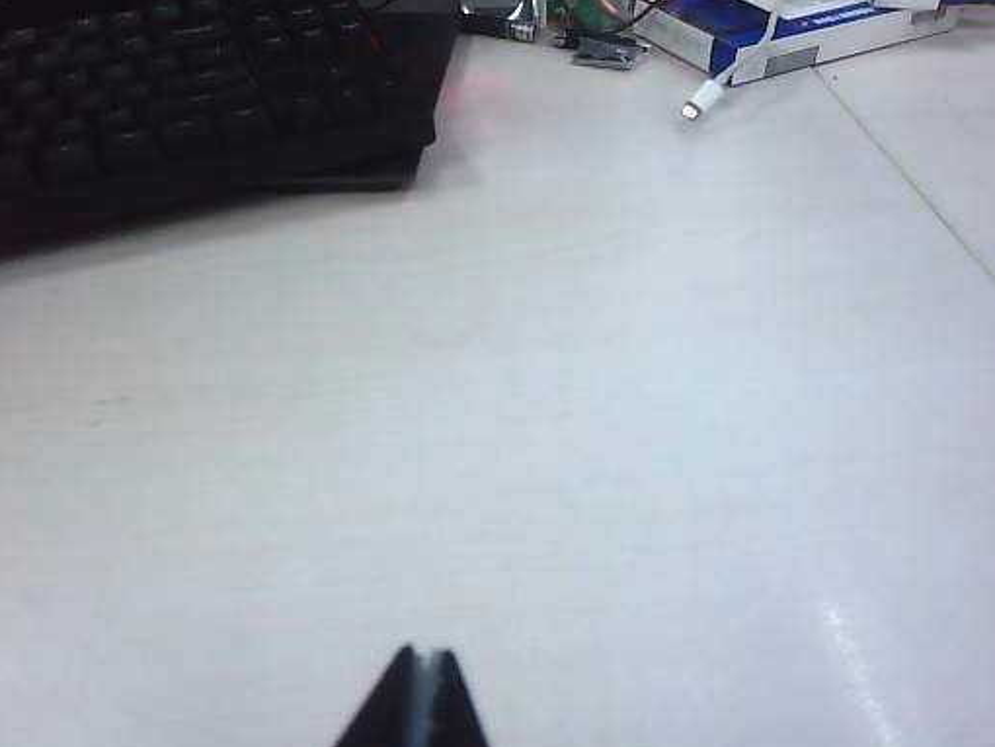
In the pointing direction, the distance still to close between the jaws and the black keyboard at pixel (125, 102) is 314 mm.
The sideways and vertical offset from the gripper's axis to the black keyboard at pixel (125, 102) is 161 mm left and 29 mm down.
